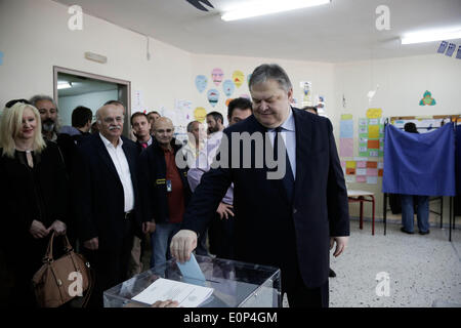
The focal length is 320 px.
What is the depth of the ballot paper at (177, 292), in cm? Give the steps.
Opposite edges: (131, 299), (213, 289)
Actual span ≈ 21.8 cm
Span in pixels = √((213 − 131)² + (299 − 289)²) = 83 px
Depth = focal length × actual span ÷ span in pixels = 320 × 21.8 ÷ 83 = 84.0 cm
